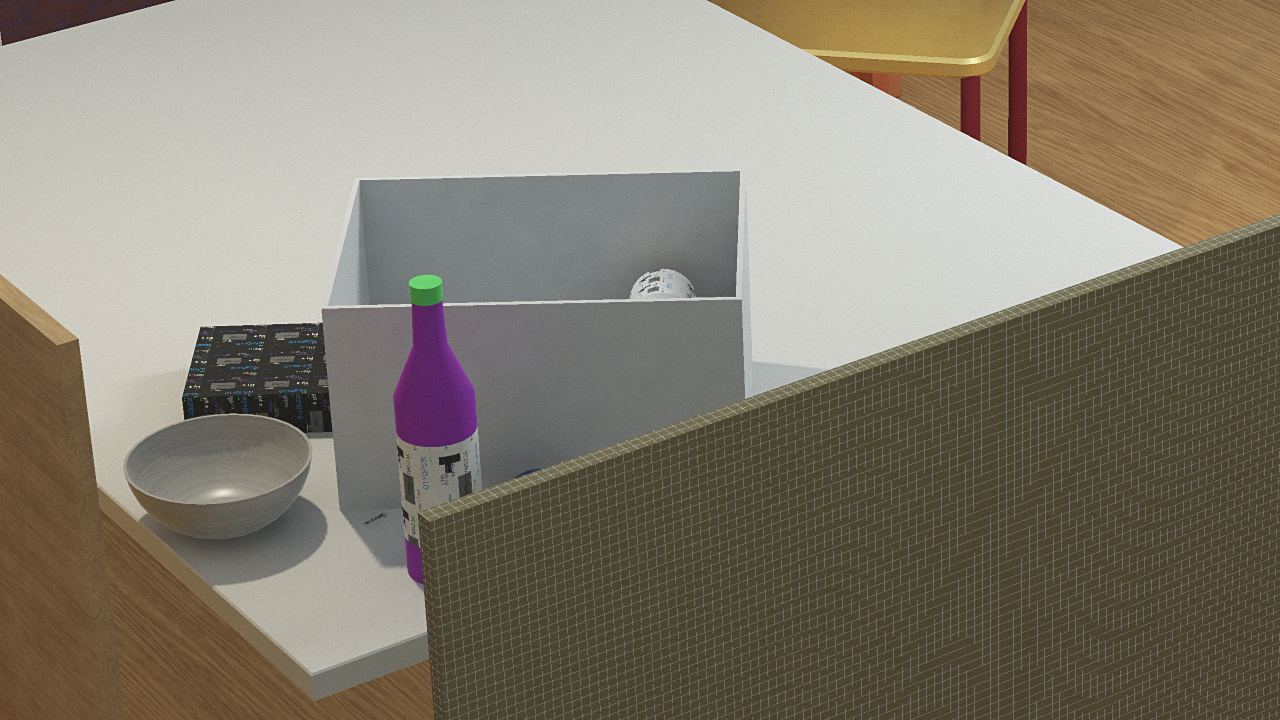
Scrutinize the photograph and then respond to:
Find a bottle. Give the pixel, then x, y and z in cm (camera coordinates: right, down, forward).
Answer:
(433, 419), at (-19.0, 5.5, 347.0)

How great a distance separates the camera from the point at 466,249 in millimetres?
3885

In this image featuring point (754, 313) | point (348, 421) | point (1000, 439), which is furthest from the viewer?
point (754, 313)

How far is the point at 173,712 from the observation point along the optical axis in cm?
468.9

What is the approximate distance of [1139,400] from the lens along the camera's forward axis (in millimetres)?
3494

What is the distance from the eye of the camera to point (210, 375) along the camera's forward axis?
3.86m

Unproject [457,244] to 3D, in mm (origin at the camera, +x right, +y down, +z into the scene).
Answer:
(-188, -119, 3883)

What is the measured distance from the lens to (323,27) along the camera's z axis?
4.82 m

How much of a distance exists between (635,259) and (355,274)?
0.960ft

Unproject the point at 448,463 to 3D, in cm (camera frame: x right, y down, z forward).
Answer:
(-17.7, 9.6, 349.3)

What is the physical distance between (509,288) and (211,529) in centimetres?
47.0

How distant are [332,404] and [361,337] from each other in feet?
0.26

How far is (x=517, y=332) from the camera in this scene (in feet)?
11.80

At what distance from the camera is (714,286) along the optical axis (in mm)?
3894

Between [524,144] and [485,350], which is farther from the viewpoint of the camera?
[524,144]

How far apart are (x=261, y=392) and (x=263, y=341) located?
0.12m

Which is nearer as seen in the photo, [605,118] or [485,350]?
[485,350]

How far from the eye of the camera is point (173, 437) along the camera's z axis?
3.72 m
